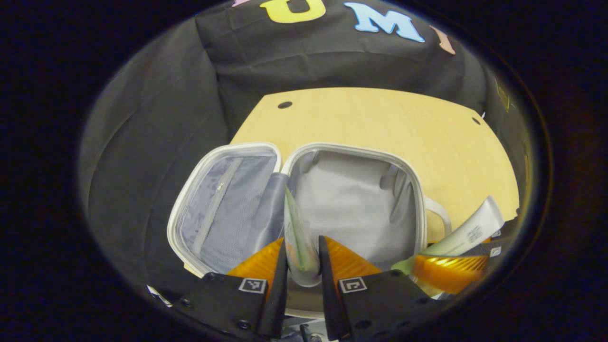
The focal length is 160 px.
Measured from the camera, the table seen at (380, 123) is 39.8 centimetres away.
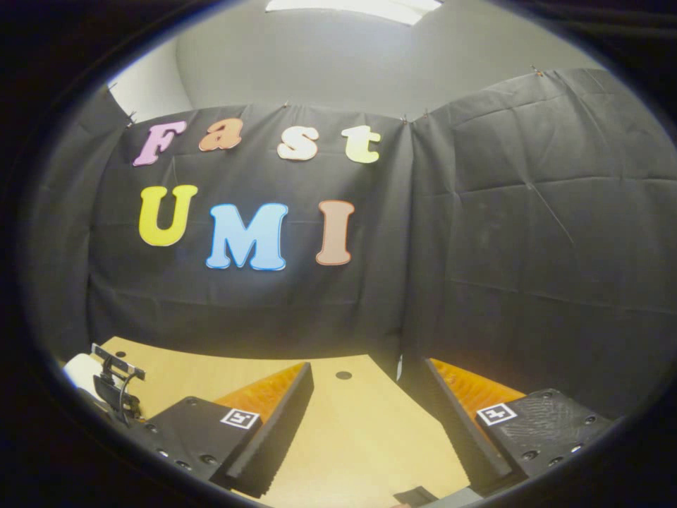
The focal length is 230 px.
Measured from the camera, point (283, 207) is 85.0 centimetres away.
